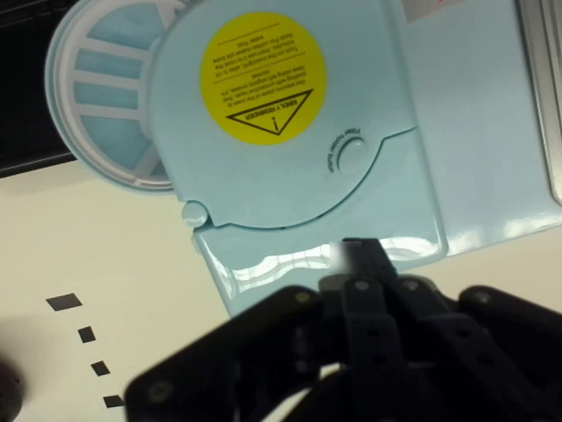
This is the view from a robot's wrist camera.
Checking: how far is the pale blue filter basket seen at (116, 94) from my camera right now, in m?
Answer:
about 0.269 m
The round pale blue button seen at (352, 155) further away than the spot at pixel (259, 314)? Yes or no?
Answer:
yes
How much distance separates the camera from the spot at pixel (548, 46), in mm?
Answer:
about 212 mm
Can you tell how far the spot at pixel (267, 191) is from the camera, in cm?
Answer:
about 23.7 cm
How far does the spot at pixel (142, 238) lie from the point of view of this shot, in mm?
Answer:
about 479 mm
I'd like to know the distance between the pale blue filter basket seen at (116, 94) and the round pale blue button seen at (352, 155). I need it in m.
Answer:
about 0.153 m
